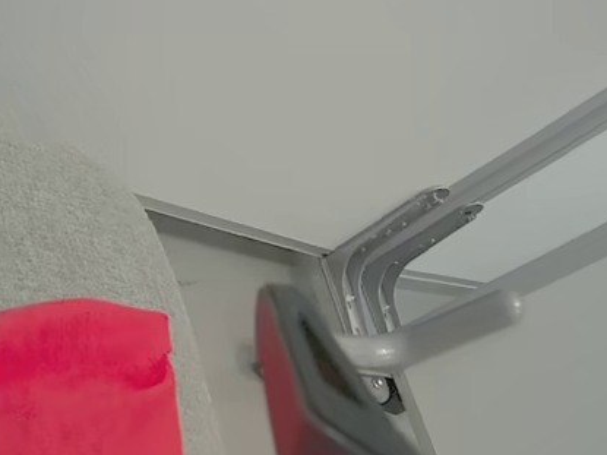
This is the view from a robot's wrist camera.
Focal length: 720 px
[request] Estimate the true distance between the spot at pixel (500, 15) and the spot at pixel (65, 179). Report lengths in cm.
[reply] around 47.6 cm
[request] Estimate the true distance between the spot at pixel (353, 54) and the spot at pixel (0, 24). Report lengths in cm.
[reply] around 30.1 cm
[request] Estimate the true distance between the spot at pixel (56, 255) and the spot at pixel (272, 37). Report lengths in cm.
[reply] around 40.3 cm
[request] Can you see whether the spot at pixel (500, 15) or the spot at pixel (56, 255) is farther from the camera?
[reply] the spot at pixel (500, 15)
[request] I need to know if the spot at pixel (0, 24) is closer than 90 cm to the camera. Answer yes or no.
[reply] yes
[request] From where this photo was taken, how far away is the spot at pixel (65, 179) (cm)?
[reply] around 28.9 cm
[request] Estimate depth: the spot at pixel (353, 54). Report lengths in cm.
[reply] around 65.9 cm
[request] does the camera sit more than 100 cm from the spot at pixel (272, 37)
Answer yes or no.
[reply] no
